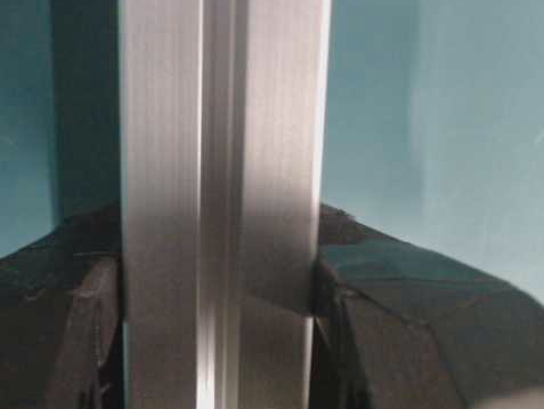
pixel [542, 282] depth from viewpoint	174 mm.
lens-to-pixel [165, 166] distance	106 mm.
depth of pixel [273, 181]	108 mm.
range to pixel [269, 289]	113 mm.
sensor-to-pixel [58, 96] distance	151 mm.
